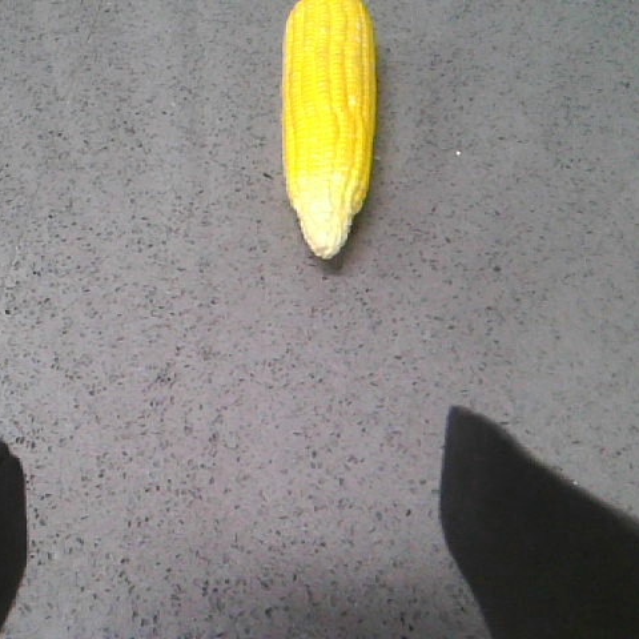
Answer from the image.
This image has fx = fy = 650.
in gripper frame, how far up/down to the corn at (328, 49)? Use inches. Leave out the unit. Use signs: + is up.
2.9
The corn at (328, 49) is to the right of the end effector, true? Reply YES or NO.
YES
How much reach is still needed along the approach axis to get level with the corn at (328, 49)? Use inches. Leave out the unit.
10.9
